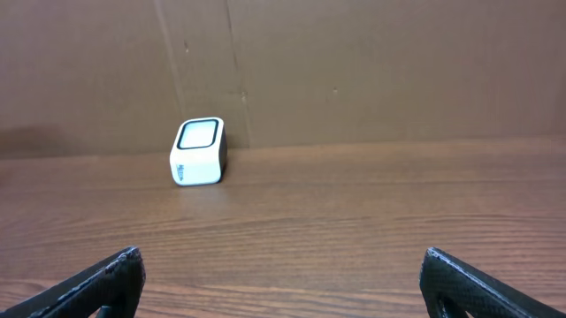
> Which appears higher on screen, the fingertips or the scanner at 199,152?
the scanner at 199,152
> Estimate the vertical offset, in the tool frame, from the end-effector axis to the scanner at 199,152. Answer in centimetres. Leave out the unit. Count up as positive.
-13.1
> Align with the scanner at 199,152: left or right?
left
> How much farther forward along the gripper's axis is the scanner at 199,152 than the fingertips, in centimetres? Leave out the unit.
39.4
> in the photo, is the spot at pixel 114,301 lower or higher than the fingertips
lower
